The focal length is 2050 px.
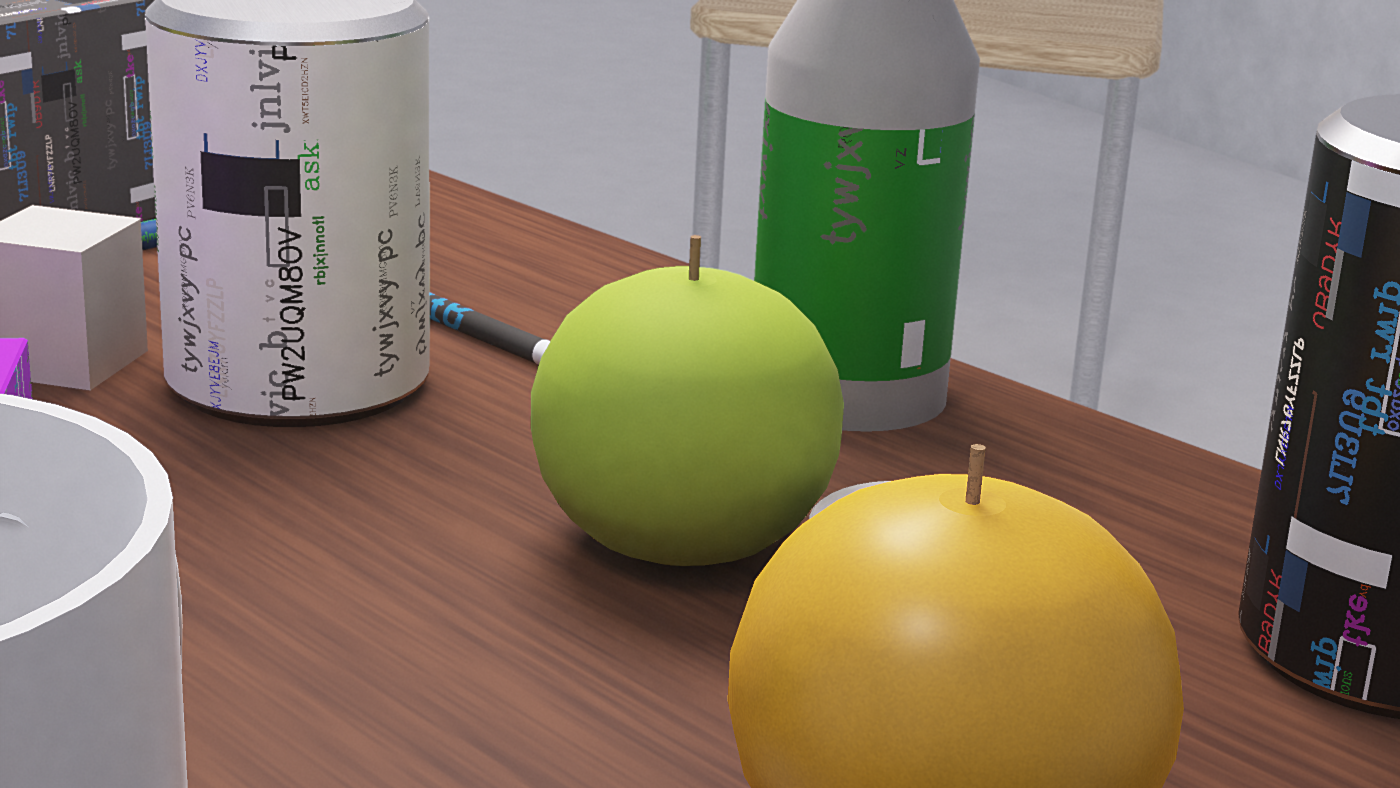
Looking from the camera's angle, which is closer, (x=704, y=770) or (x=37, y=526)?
(x=37, y=526)

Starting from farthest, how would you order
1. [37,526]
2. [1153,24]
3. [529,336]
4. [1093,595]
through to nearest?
[1153,24], [529,336], [1093,595], [37,526]

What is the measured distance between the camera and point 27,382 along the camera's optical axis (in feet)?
1.739

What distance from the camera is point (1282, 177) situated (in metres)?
3.236

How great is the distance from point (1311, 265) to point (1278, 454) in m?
0.043

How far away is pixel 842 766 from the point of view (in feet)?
1.089

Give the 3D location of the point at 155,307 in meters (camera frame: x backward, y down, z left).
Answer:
(-0.637, -0.027, 0.169)

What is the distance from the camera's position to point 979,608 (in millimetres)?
329

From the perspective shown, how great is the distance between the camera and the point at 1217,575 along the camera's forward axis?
49.6 centimetres

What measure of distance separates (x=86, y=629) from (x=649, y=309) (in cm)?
24.1

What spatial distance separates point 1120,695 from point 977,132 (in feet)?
10.315

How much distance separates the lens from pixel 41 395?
567 mm

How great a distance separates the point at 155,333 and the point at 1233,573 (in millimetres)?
322

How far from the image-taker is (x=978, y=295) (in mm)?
2618

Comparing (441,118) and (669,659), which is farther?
(441,118)

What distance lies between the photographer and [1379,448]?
41.5cm

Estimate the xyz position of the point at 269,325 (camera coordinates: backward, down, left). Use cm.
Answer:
(-53.9, -1.8, 11.3)
